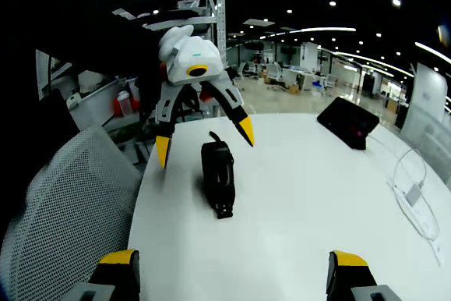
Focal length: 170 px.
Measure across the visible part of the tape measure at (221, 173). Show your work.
Real span ≈ 4.6 cm
Opposite edges: (203, 175), (233, 173)
Apparent span = √((233 - 203)² + (175 - 173)²) = 30 px
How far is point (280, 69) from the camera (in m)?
3.790
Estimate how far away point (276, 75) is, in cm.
376.1
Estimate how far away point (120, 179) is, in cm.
27.6
